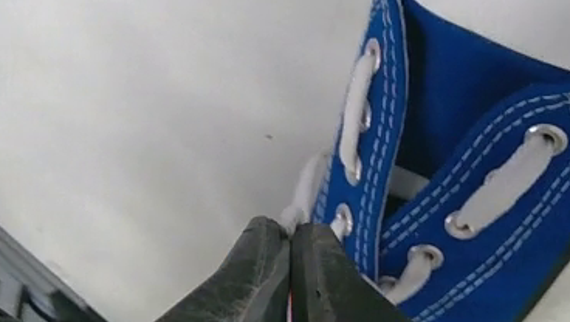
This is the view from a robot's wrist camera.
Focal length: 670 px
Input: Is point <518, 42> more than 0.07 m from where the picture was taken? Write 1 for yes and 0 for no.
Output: 1
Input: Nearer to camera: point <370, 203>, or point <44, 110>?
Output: point <370, 203>
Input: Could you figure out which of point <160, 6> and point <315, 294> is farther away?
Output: point <160, 6>
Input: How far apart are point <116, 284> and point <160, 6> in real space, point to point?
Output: about 0.283 m
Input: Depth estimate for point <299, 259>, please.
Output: about 0.121 m
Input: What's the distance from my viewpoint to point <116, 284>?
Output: about 0.540 m
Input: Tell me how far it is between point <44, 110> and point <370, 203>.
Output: about 0.379 m
